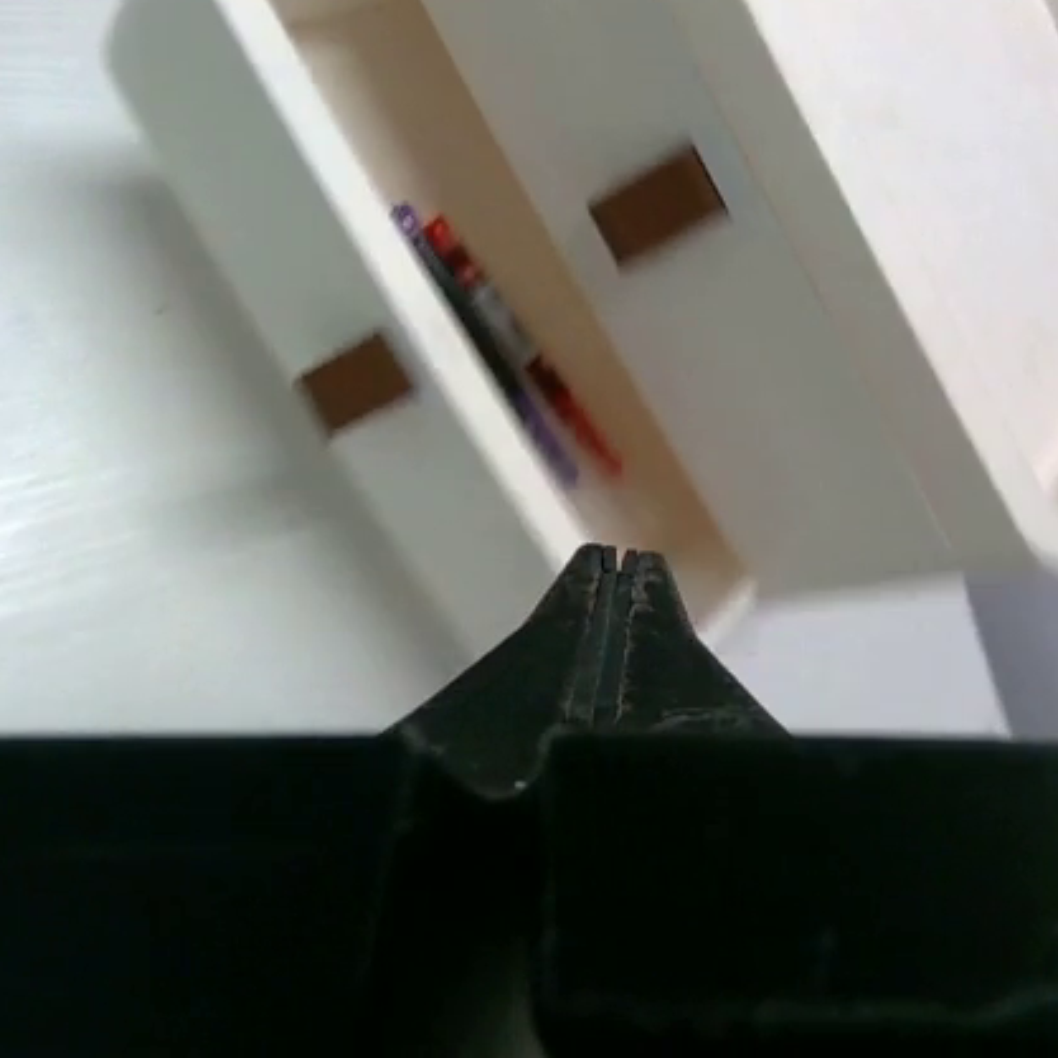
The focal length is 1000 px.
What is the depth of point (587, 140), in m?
0.266
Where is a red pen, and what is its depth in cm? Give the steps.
Position in the image: (442, 239)
Edge pixels: (428, 222), (615, 476)
Size in the image = √((615 - 428)² + (476 - 222)²) = 315 px
Physical size ≈ 10.8 cm
Distance from the camera = focal length · physical size / size in the image = 1000 · 10.8 / 315 = 34.3 cm
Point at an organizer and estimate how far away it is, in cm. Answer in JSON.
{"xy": [843, 150], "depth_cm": 23.3}
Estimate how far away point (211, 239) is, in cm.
29.8
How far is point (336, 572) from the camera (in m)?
0.388
